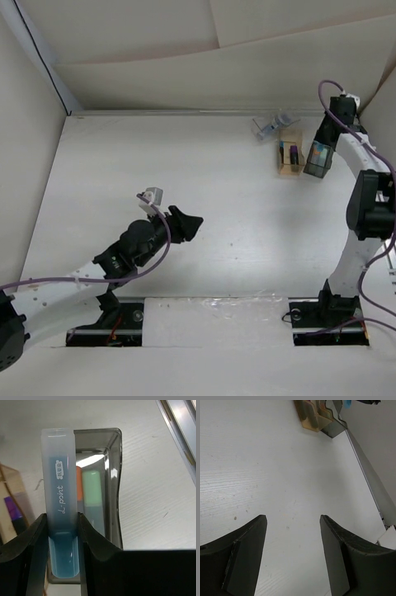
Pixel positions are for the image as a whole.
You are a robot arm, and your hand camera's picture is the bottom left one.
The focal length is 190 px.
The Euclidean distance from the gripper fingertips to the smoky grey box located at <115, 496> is 9 cm.
